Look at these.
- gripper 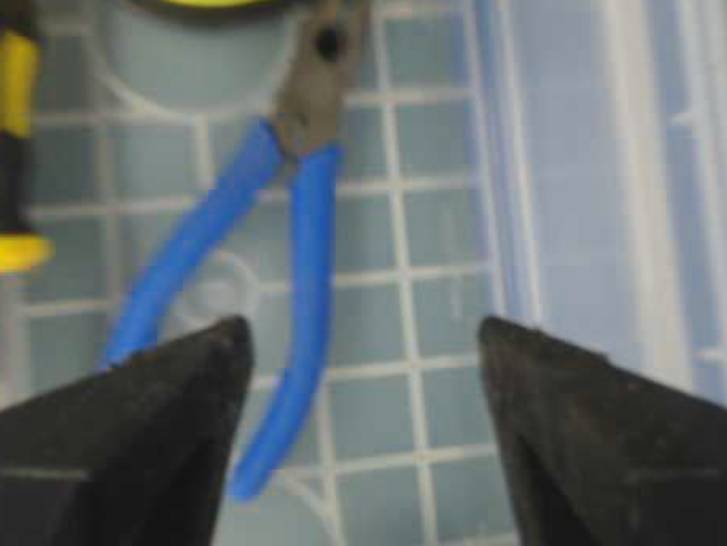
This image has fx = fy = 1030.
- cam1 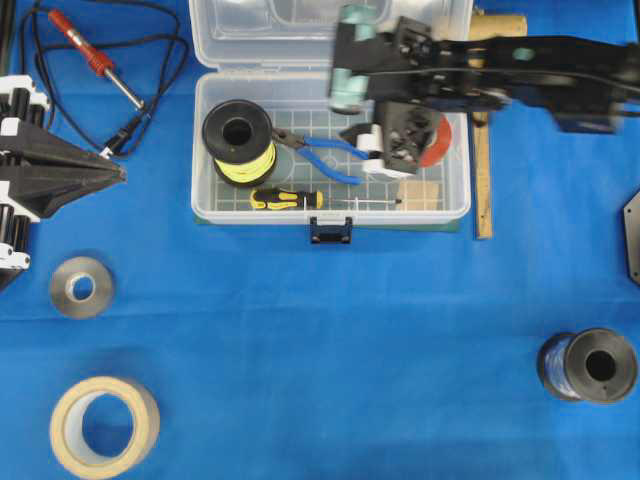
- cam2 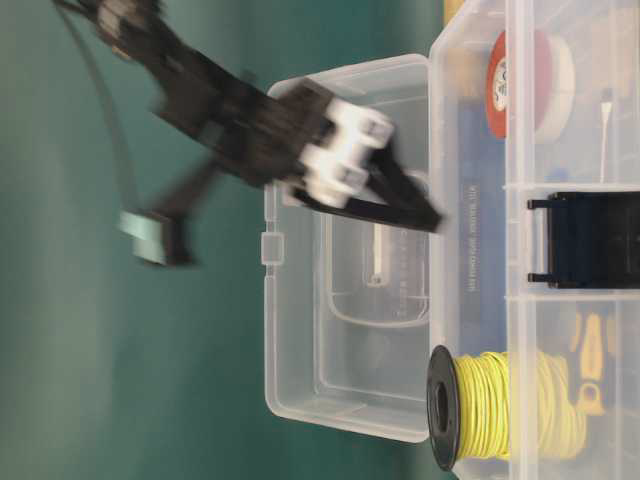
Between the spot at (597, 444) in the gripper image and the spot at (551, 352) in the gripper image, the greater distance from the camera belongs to the spot at (551, 352) in the gripper image.
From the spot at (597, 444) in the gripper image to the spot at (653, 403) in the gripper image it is 1.1 centimetres.
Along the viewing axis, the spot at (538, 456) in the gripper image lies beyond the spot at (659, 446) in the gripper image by 3.1 centimetres.
